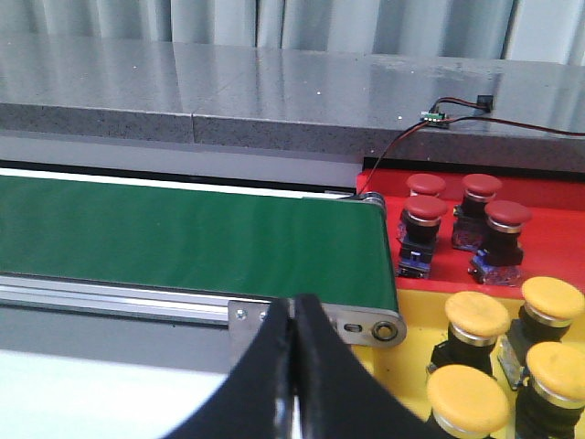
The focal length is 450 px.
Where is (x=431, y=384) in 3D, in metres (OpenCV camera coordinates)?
(0.071, 0.088, 0.228)

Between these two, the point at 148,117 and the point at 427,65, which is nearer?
the point at 148,117

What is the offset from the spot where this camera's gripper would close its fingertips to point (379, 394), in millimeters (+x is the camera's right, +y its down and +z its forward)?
(11, -3, -46)

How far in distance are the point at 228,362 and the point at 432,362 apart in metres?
0.141

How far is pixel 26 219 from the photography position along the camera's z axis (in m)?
0.371

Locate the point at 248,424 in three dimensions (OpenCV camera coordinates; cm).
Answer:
(-0.6, 3.0, 6.3)

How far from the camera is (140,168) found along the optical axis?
2.041ft

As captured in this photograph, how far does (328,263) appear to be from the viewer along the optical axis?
33.0 cm

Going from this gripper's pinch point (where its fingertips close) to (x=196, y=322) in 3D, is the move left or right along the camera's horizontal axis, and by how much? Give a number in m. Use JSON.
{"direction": "left", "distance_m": 0.068}

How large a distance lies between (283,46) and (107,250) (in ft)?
2.883

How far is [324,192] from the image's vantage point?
60.4 cm

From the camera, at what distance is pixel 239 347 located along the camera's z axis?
30.7 cm

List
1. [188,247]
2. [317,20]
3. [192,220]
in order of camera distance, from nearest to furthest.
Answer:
[188,247]
[192,220]
[317,20]

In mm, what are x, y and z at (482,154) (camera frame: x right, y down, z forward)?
(229, -65, 538)

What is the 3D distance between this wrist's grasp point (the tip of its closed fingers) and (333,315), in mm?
176

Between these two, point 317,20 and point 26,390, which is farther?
point 317,20

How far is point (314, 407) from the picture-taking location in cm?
6.9

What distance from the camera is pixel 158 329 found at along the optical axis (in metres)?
0.323

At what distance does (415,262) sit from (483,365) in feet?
0.460

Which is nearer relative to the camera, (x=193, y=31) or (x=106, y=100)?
(x=106, y=100)

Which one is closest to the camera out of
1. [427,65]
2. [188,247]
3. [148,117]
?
[188,247]

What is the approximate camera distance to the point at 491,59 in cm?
103.8

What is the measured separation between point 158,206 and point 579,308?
1.064 feet

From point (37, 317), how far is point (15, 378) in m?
0.042

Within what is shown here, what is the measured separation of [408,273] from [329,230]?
0.101 meters

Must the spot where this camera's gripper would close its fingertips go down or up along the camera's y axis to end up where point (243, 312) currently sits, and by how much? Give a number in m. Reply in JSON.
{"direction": "down", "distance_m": 0.036}

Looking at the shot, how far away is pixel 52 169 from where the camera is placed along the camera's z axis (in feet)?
2.099
